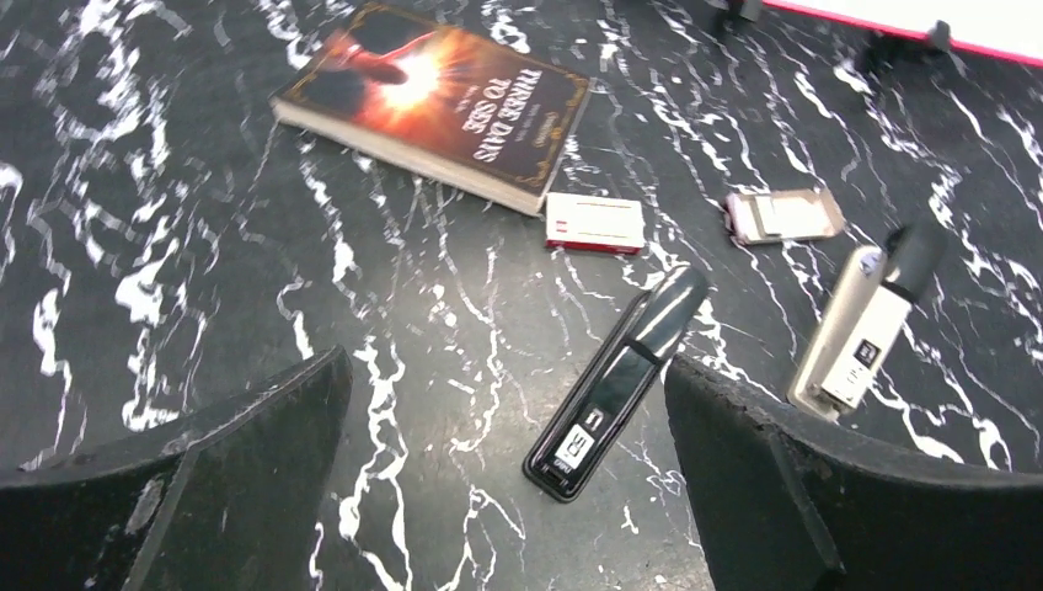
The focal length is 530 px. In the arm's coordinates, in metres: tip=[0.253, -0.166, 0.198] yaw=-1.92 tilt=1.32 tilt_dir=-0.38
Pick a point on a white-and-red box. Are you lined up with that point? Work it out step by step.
White-and-red box: at (592, 222)
Spot straight below the gripper: (471, 461)
Error right in the image: about 0.080 m
Error up in the image: about 0.164 m
Image right, in the arm's axes = (cos(yaw), sin(yaw)) = (cos(-1.92), sin(-1.92)) = (-0.342, -0.940)
Image up, in the arm's axes = (-sin(yaw), cos(yaw)) = (0.940, -0.342)
Move = error right * image right + error up * image up = 0.080 * (-0.342, -0.940) + 0.164 * (0.940, -0.342) = (0.127, -0.131) m
Target = tip + move = (0.253, -0.166) + (0.127, -0.131) = (0.380, -0.297) m
Distance to move = sqrt(0.127^2 + (-0.131)^2) = 0.182 m
Lined up (within 0.02 m)? 0.182 >= 0.02, so no
